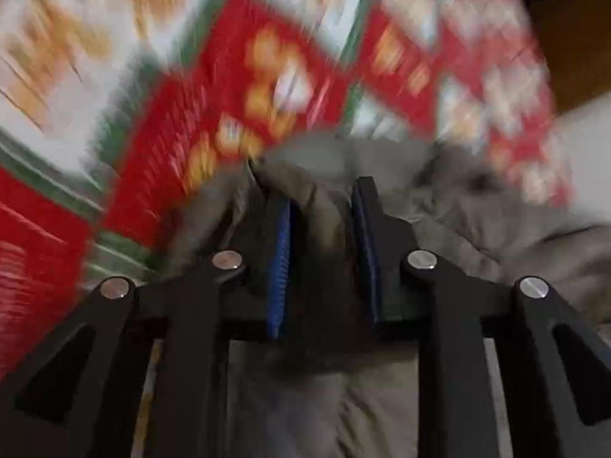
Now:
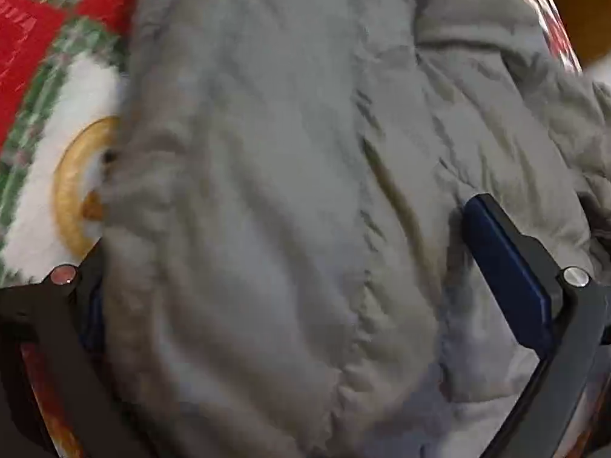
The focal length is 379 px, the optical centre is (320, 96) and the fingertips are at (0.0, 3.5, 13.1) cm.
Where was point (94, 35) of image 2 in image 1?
[125, 252]
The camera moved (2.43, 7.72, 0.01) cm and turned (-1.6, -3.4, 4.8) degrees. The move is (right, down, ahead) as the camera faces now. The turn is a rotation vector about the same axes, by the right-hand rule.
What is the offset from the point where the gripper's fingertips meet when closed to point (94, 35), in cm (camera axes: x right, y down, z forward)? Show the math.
Same point in image 1: (125, 252)
Lens distortion: too large to triangulate
Depth by eye ≈ 11.6 cm
Right of the camera ≈ -8.0 cm
Down from the camera ≈ -2.2 cm
From the fingertips = (right, down, depth) − fingertips = (-8.0, -2.2, 11.6) − (0.0, 3.5, 13.1) = (-8.0, -5.7, -1.5) cm
Between the fingers? no
